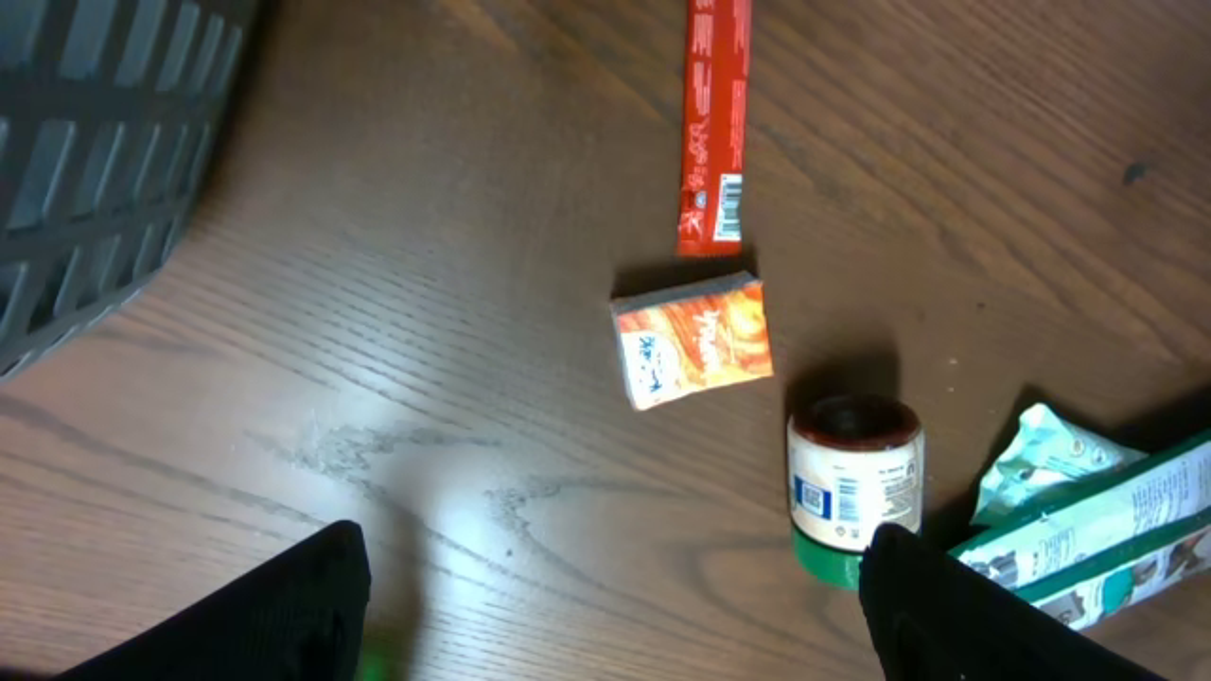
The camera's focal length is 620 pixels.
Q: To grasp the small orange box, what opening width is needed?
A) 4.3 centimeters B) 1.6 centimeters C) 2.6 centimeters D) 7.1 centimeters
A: D
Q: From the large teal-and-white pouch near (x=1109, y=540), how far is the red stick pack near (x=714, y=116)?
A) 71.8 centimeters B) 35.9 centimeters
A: B
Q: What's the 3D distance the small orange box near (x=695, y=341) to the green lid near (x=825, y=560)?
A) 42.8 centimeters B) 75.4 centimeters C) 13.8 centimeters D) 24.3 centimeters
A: C
